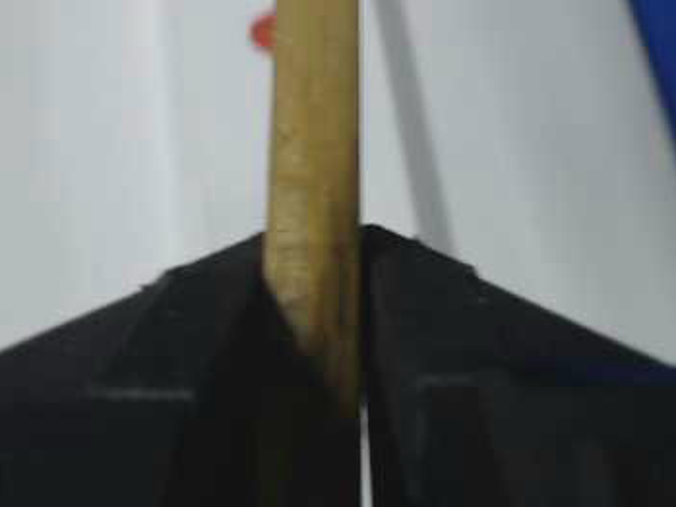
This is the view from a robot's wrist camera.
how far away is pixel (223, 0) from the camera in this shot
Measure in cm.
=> Roughly 37.4 centimetres.
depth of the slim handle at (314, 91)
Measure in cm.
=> 13.1 centimetres, roughly.
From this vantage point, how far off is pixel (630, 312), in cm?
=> It's about 34.3 centimetres away.
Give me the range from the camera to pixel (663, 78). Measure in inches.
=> Pixel (663, 78) sits about 14.9 inches away.
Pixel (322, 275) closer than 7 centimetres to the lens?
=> no
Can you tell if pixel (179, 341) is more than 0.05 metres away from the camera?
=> yes
